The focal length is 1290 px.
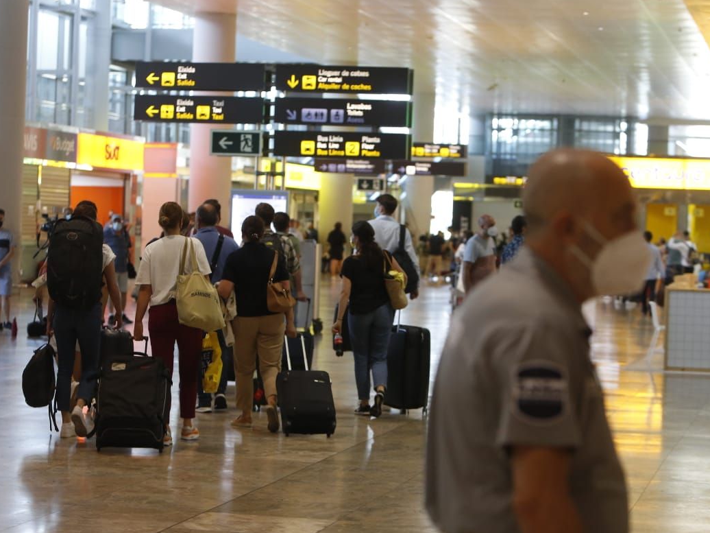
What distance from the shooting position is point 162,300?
9408 mm

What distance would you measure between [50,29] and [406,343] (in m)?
26.0

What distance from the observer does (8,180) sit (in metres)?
25.4

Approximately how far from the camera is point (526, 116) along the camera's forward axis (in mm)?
57501

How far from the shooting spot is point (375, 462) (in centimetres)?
892

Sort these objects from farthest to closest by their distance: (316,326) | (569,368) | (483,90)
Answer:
(483,90) > (316,326) > (569,368)

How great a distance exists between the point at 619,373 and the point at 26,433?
26.9 feet

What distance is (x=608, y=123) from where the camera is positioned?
56281 mm

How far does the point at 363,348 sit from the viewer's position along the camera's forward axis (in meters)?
11.0

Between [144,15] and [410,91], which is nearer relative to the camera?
[410,91]

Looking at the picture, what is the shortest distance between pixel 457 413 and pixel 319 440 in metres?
7.57

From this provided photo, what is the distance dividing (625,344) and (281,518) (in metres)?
13.7

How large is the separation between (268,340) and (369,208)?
52.9 meters

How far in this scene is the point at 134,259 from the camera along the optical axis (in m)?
34.1

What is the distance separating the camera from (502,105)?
5211cm

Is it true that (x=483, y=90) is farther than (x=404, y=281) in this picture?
Yes

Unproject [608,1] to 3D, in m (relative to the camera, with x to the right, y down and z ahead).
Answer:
(5.13, -5.37, 26.14)

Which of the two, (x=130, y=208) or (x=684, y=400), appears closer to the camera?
(x=684, y=400)

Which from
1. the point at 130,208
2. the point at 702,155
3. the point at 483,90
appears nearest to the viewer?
the point at 130,208

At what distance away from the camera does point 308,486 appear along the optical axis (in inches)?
313

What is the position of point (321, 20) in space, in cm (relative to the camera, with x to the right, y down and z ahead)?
(-79, -585, 3076)

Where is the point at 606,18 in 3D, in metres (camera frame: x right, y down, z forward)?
(5.52, -5.44, 28.31)

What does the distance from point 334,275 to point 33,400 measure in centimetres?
2964
